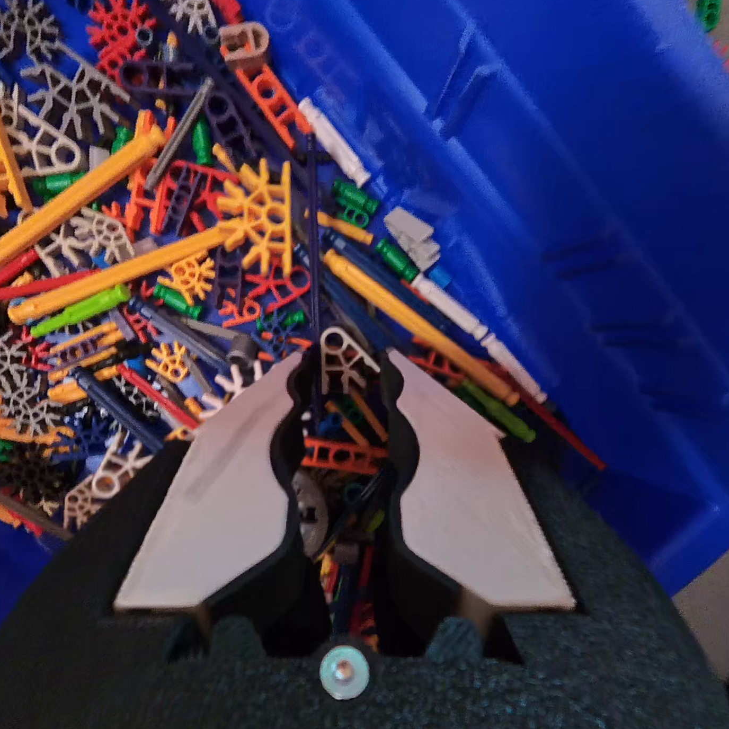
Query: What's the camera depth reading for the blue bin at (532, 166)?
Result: 9.8 centimeters
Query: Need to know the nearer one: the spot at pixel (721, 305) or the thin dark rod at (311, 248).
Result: the spot at pixel (721, 305)
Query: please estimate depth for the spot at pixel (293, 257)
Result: 15.5 centimeters
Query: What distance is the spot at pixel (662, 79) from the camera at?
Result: 6.9 centimeters
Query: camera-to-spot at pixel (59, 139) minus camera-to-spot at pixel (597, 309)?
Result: 3.0 centimeters
